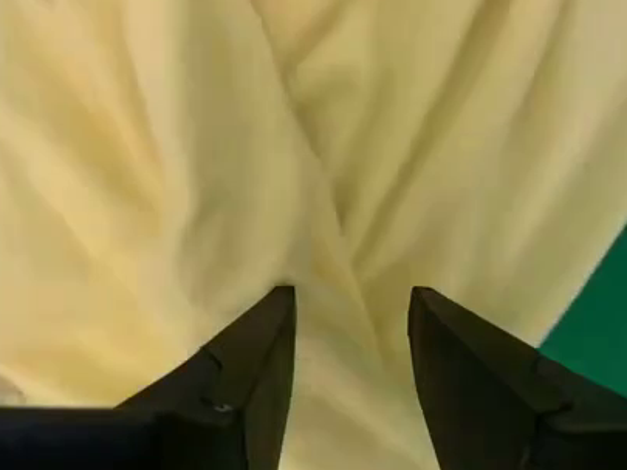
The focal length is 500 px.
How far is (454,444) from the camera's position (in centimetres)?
8.2

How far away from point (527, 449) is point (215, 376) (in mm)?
39

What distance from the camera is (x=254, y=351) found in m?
0.073

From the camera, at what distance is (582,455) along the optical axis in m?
0.051

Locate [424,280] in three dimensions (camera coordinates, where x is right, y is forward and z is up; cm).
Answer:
(2.7, 12.6, -1.1)

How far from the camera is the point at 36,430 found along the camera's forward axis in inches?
1.36

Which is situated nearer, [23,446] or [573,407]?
[23,446]

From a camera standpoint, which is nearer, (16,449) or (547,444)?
(16,449)

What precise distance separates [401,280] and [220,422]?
82 mm

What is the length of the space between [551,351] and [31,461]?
143 millimetres

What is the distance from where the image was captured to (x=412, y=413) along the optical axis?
128mm

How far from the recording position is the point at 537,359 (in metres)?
0.073

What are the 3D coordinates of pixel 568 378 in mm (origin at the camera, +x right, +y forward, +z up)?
(33, 67, -19)

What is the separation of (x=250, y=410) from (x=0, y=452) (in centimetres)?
3.1

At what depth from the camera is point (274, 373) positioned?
78 mm

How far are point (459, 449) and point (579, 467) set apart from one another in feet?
0.100

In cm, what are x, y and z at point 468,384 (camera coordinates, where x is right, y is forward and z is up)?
(2.3, 7.5, -2.2)

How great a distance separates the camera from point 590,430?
5.0 cm

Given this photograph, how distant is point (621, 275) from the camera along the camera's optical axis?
134 mm
